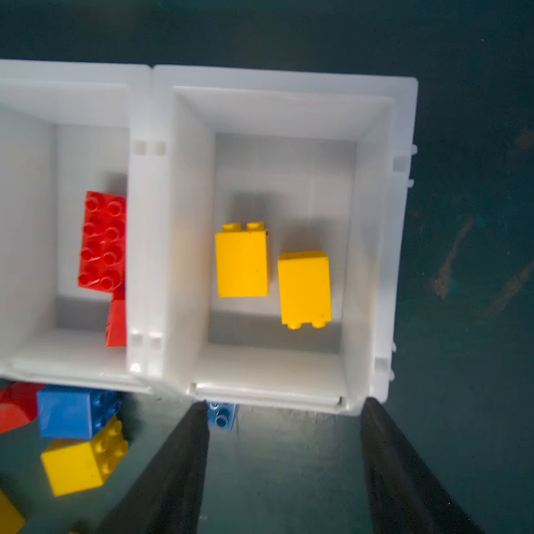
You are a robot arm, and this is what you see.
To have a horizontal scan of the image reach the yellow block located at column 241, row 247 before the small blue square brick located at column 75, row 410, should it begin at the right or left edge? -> Right
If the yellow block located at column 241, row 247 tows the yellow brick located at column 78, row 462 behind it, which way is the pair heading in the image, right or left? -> Right
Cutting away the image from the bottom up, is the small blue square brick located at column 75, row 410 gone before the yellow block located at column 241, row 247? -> Yes
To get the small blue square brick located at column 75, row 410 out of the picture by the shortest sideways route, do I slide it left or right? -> Left
